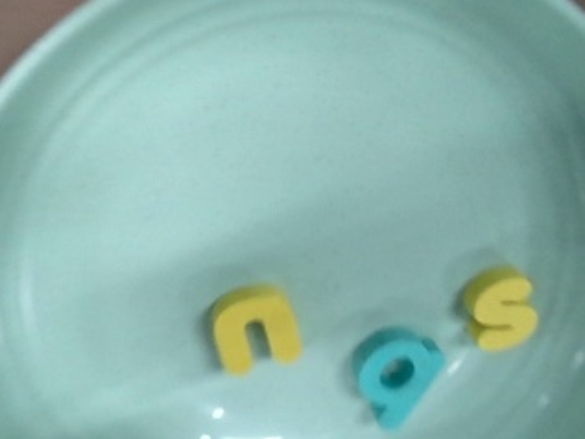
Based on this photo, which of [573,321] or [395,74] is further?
[573,321]

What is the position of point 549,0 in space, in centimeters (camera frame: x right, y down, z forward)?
(5.8, -4.9, 16.4)

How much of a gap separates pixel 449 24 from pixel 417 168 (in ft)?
0.131

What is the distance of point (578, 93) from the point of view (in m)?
0.186

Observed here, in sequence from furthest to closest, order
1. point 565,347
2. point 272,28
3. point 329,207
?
point 565,347, point 329,207, point 272,28

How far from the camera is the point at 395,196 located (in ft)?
0.661

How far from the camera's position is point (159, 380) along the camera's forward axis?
0.211 metres

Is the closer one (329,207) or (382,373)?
(329,207)

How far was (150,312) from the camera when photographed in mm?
202

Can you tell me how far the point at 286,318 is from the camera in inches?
8.07

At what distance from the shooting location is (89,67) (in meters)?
0.164

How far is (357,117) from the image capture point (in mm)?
190

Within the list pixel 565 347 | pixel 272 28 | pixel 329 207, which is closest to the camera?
pixel 272 28

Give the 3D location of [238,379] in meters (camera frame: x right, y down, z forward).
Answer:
(-0.016, 0.049, 0.216)

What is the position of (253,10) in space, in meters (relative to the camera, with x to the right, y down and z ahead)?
(-0.009, -0.050, 0.171)

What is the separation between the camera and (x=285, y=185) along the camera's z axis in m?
0.194

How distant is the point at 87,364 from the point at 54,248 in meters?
0.038

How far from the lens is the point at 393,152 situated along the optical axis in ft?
0.643

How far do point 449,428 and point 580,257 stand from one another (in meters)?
0.069

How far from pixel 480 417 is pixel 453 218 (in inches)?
2.79

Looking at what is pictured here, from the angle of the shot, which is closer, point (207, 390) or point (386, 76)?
point (386, 76)

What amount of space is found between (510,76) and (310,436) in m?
0.125

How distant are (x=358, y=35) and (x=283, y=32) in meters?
0.019
